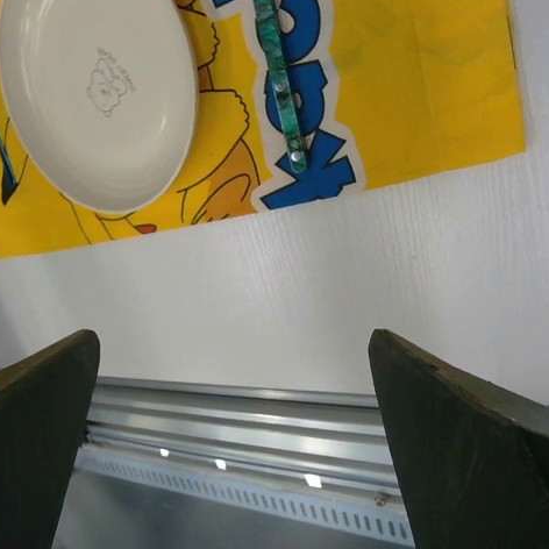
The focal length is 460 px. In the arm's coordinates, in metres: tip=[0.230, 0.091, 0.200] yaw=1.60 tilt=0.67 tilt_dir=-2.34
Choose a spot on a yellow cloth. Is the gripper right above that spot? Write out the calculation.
Yellow cloth: pixel (421, 92)
Going straight down, the gripper lands at: (373, 204)
Gap right in the image ≈ 0.020 m
Gap up in the image ≈ 0.071 m
Image right, in the arm's axes = (cos(yaw), sin(yaw)) = (cos(1.60), sin(1.60)) = (-0.029, 1.000)
Image up, in the arm's axes = (-sin(yaw), cos(yaw)) = (-1.000, -0.029)
Move = gap right × image right + gap up × image up = 0.020 × (-0.029, 1.000) + 0.071 × (-1.000, -0.029) = (-0.072, 0.018) m
New position = tip + move = (0.230, 0.091) + (-0.072, 0.018) = (0.158, 0.109) m
Distance to move = √((-0.072)² + 0.018²) = 0.074 m
Lined up (within 0.02 m)? 0.074 ≥ 0.02, so no
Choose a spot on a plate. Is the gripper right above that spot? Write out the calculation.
Plate: pixel (98, 75)
Going straight down, the gripper lands at: (373, 204)
Gap right in the image ≈ -0.227 m
Gap up in the image ≈ 0.077 m
Image right, in the arm's axes = (cos(yaw), sin(yaw)) = (cos(1.60), sin(1.60)) = (-0.029, 1.000)
Image up, in the arm's axes = (-sin(yaw), cos(yaw)) = (-1.000, -0.029)
Move = gap right × image right + gap up × image up = -0.227 × (-0.029, 1.000) + 0.077 × (-1.000, -0.029) = (-0.070, -0.229) m
New position = tip + move = (0.230, 0.091) + (-0.070, -0.229) = (0.160, -0.138) m
Distance to move = √((-0.070)² + (-0.229)²) = 0.239 m
Lined up (within 0.02 m)? 0.239 ≥ 0.02, so no
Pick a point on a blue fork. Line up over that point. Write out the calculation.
Blue fork: pixel (9, 177)
Going straight down, the gripper lands at: (373, 204)
Gap right in the image ≈ -0.374 m
Gap up in the image ≈ -0.023 m (measured in the arm's xy plane; from this camera angle, the point appears above the landing spot)
Image right, in the arm's axes = (cos(yaw), sin(yaw)) = (cos(1.60), sin(1.60)) = (-0.029, 1.000)
Image up, in the arm's axes = (-sin(yaw), cos(yaw)) = (-1.000, -0.029)
Move = gap right × image right + gap up × image up = -0.374 × (-0.029, 1.000) + (-0.023) × (-1.000, -0.029) = (0.034, -0.373) m
New position = tip + move = (0.230, 0.091) + (0.034, -0.373) = (0.264, -0.282) m
Distance to move = √(0.034² + (-0.373)²) = 0.375 m
Already lined up (within 0.02 m)? 0.375 ≥ 0.02, so no
